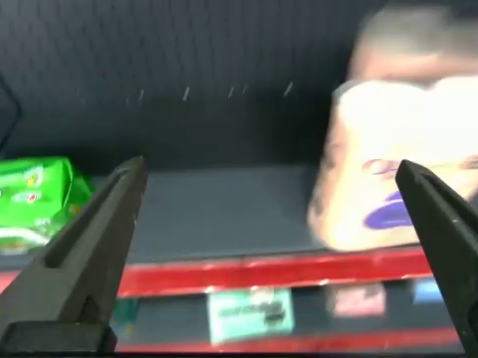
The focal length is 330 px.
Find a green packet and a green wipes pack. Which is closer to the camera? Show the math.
Green packet: pixel (5, 203), depth ≈ 30.3 cm
Green wipes pack: pixel (251, 313), depth ≈ 65.6 cm
Comparison: 30.3 < 65.6
Closer: green packet
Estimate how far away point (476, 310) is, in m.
0.09
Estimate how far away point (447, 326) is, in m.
0.72
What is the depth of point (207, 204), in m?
0.41
